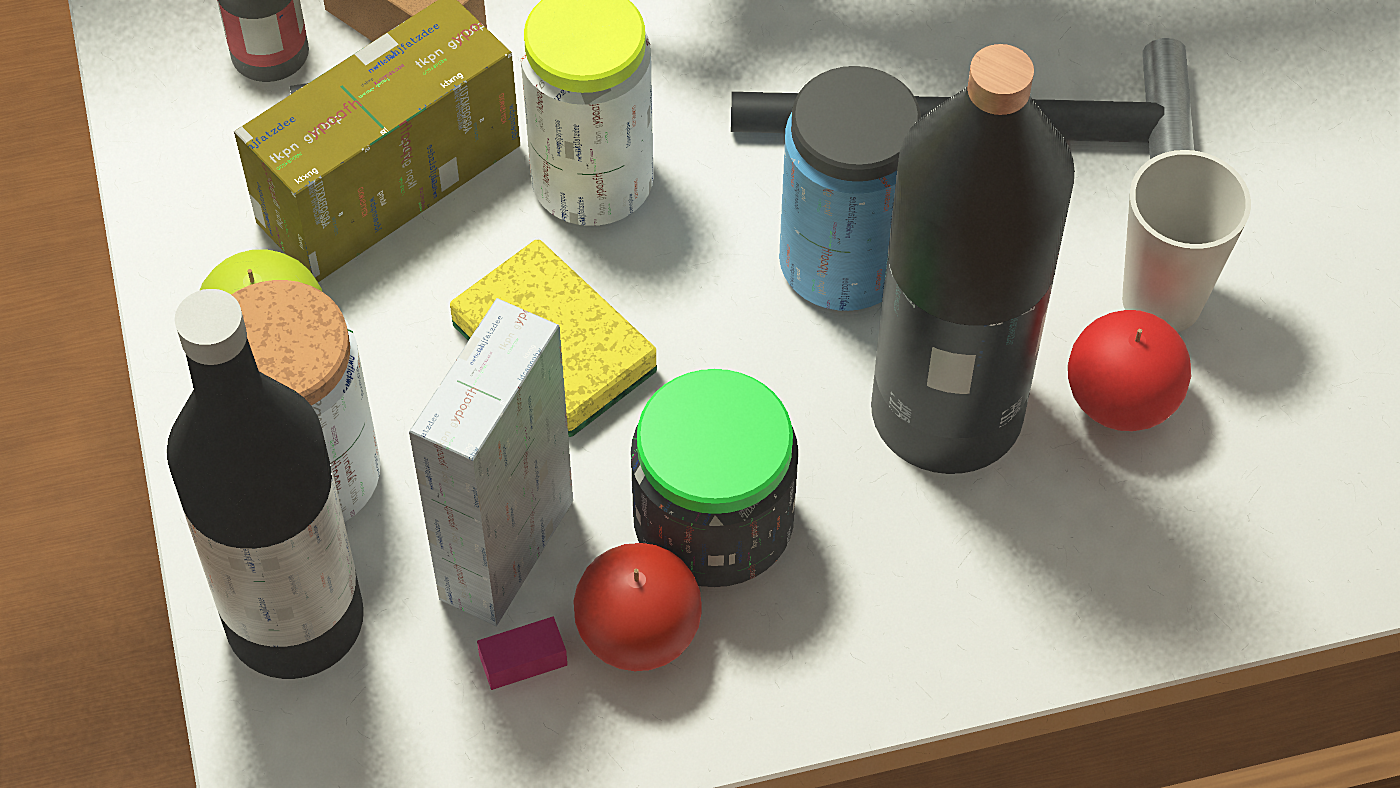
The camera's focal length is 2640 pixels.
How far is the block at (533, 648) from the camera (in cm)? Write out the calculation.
Real span: about 4.4 cm
Endpoints: (483, 665), (562, 640)
Span in pixels = sqrt((562 - 483)^2 + (665 - 640)^2) = 83 px
Distance = focal length * real span / span in pixels = 2640 * 4.4 / 83 = 140.0 cm
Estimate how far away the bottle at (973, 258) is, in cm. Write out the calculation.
Real span: about 8.6 cm
Endpoints: (888, 248), (1055, 268)
Span in pixels = sqrt((1055 - 888)^2 + (268 - 248)^2) = 168 px
Distance = focal length * real span / span in pixels = 2640 * 8.6 / 168 = 135.1 cm
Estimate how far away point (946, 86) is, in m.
1.64
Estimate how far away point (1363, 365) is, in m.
1.53
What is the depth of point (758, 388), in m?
1.41
